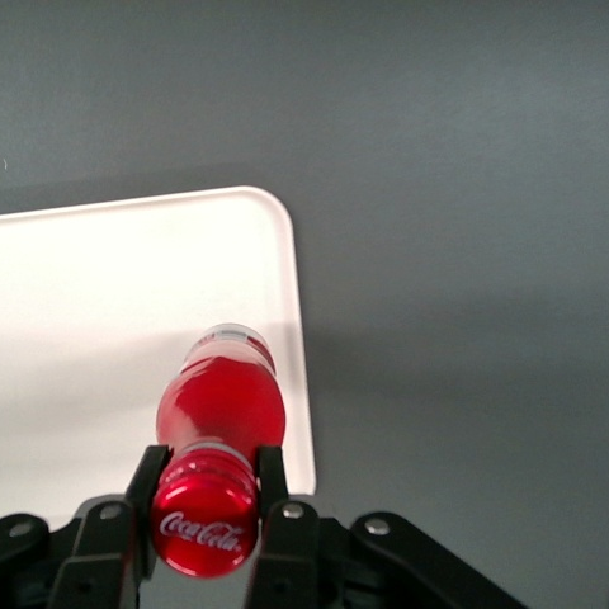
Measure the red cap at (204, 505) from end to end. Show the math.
Real span ≈ 3.1 cm
Endpoints: (204, 445), (204, 576)
Span in the image = 576 − 445 = 131 px
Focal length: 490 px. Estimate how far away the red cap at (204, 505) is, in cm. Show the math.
Distance = focal length × real span / span in the image = 490 × 3.1 / 131 = 11.6 cm
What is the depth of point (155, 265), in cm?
37.1
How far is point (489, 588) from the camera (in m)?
0.08
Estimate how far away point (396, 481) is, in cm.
40.7
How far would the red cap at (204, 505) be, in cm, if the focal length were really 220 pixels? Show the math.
Distance = focal length × real span / span in the image = 220 × 3.1 / 131 = 5.2 cm
